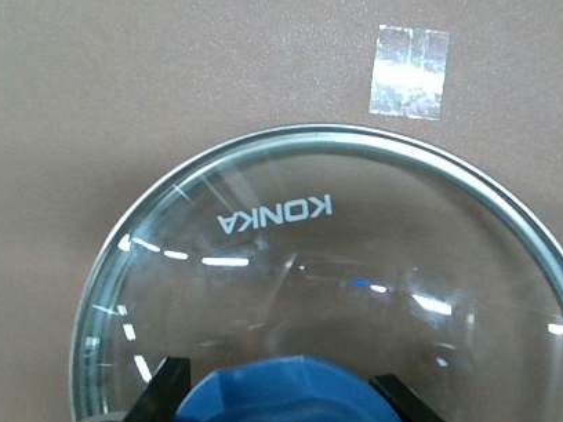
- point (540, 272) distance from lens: 6.7 in
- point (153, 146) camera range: 7.3 in
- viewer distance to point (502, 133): 6.9 in
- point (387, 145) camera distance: 6.6 in
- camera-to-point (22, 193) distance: 7.6 in
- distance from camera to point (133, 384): 7.3 in
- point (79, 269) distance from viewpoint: 7.7 in
